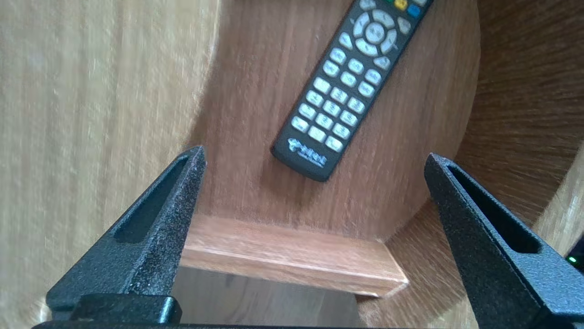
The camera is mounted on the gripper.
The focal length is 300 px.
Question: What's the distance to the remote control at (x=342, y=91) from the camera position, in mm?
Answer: 214 mm.

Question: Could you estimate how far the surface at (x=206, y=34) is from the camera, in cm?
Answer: 13.8 cm.

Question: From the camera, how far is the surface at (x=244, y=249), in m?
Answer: 0.200 m.

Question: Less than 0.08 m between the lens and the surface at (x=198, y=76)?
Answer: No.

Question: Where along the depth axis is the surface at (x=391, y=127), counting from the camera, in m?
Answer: 0.238 m.

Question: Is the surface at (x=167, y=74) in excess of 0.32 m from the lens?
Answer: No.

